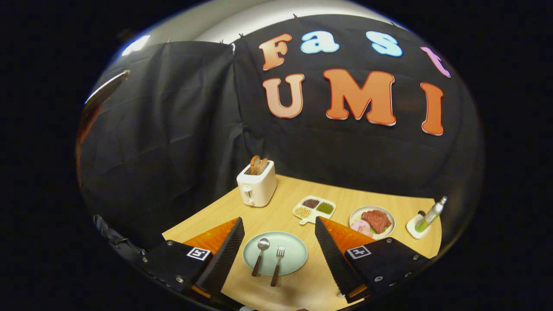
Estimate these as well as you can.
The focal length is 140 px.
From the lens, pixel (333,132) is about 28.7 in away.
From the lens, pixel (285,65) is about 27.3 in away.
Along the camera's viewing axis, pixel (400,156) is 21.1 in out.
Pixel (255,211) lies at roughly 24.8 in from the camera.
